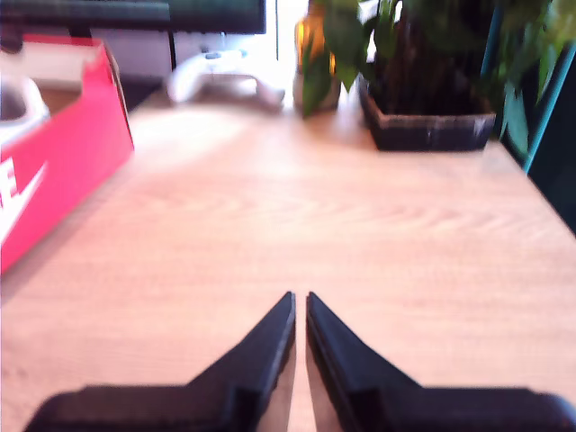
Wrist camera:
- Taking depth into account, what's the distance between the potted plant @ (431, 63) and the spot at (62, 67)? Report lengths in millimetres. Use a full sentence.
- From the potted plant @ (431, 63) to the spot at (62, 67) it is 378 millimeters.
- Please report the distance between the lens and the spot at (62, 67). Report lengths in millimetres. Use a full sentence.
- From the lens, the spot at (62, 67) is about 384 millimeters away.
- How far apart are the spot at (197, 99) and the spot at (400, 107) in real space, point to point? Report lengths in millimetres. Use a full sentence.
- The Euclidean distance from the spot at (197, 99) to the spot at (400, 107) measures 269 millimeters.
- Compute the depth of the potted plant @ (431, 63) in camera coordinates. Report lengths in millimetres. Use a full sentence.
- The distance between the lens and the potted plant @ (431, 63) is 459 millimeters.
- How far is the spot at (392, 281) from where the picture was taken? Report lengths in millimetres. Use a full sentence.
- Relative to the camera, the spot at (392, 281) sits at a depth of 294 millimeters.
- Range to the spot at (312, 38)? Report lengths in millimetres. Use a full sentence.
- The distance between the lens and the spot at (312, 38) is 467 millimeters.
